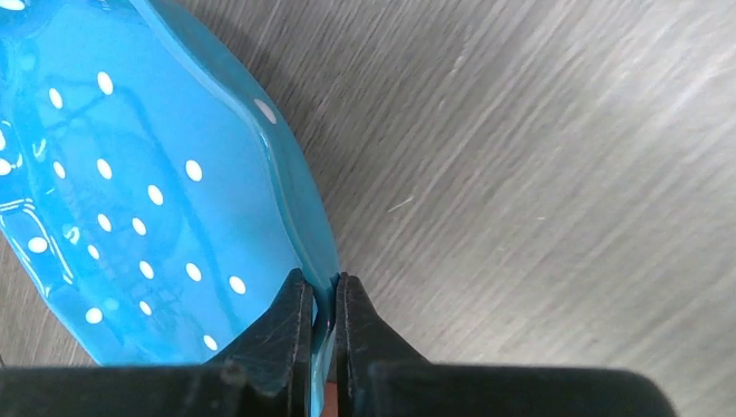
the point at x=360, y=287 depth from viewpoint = 13.1 centimetres
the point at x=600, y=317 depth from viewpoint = 19.4 centimetres
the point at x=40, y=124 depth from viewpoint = 19.9 centimetres
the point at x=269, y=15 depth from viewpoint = 19.1 centimetres
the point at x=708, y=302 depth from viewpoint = 18.2 centimetres
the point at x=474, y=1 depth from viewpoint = 17.2 centimetres
